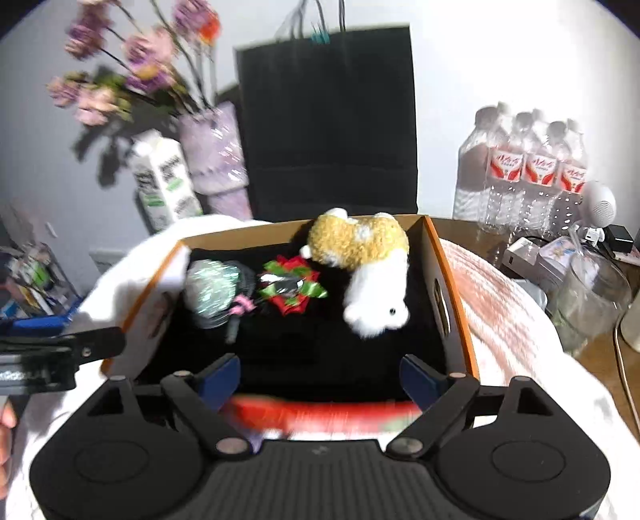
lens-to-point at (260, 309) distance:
0.321 m
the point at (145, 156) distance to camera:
0.395 m
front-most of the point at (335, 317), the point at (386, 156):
the point at (335, 317)
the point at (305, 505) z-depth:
0.040 m
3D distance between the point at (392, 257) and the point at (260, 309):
0.151 m
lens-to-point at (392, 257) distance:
0.270 m
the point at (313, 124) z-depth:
0.366 m
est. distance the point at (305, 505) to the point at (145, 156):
0.525 m
